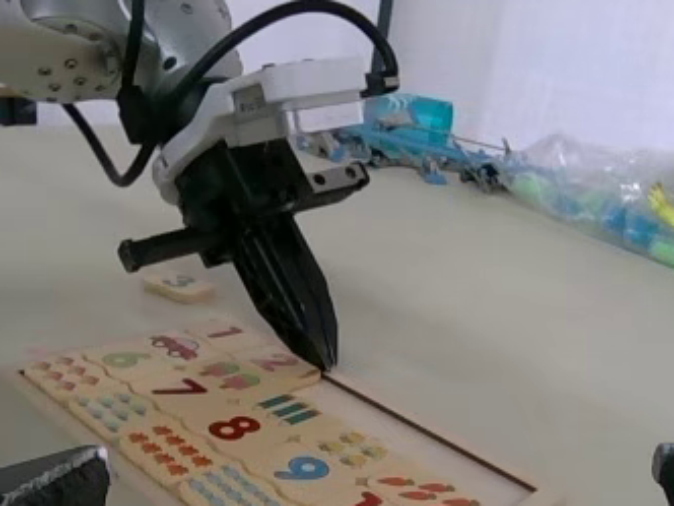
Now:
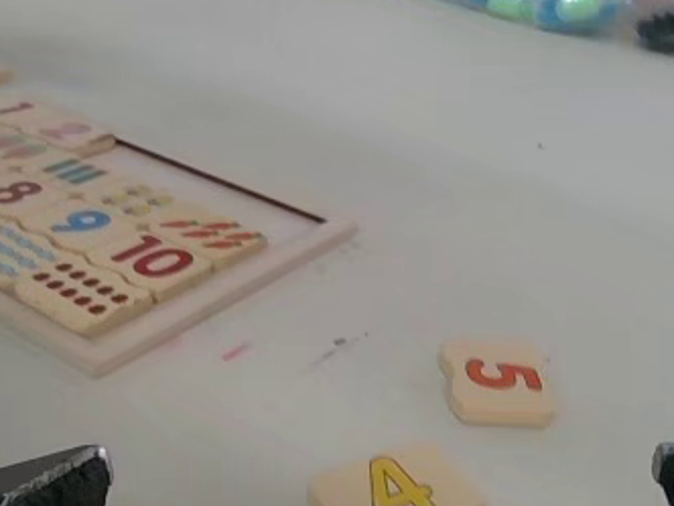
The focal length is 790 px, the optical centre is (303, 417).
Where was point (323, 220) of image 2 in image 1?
[534, 488]
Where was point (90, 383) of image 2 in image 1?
out of view
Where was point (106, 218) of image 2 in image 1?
[325, 467]
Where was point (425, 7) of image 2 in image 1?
[588, 247]
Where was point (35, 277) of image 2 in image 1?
out of view
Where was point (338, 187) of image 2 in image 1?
[540, 450]
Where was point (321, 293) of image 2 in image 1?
out of view
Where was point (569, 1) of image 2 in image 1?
out of view
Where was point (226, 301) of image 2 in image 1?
out of view
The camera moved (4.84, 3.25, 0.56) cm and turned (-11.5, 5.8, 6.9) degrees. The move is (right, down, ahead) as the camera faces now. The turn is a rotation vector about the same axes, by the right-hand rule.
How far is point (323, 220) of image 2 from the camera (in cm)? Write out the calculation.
In image 1: (534, 488)
Lens distortion: small
With the camera's turn undone = (534, 488) rotated by (11.5, -5.8, -6.9) degrees = (448, 306)
Shift in x = 448 - 323 = 125 px
Pixels from centre = 448 - 303 = 145 px
Depth = (focal length · move right - pixels from centre · move ahead) / shift = (790 · 4.84 - 145 · 0.56) / 125 = (3823.6 - 81.2) / 125 = 3742.4 / 125 = 29.9 cm
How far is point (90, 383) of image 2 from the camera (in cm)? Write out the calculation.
In image 1: out of view, so can't triangulate
Depth ≈ 21.4 cm
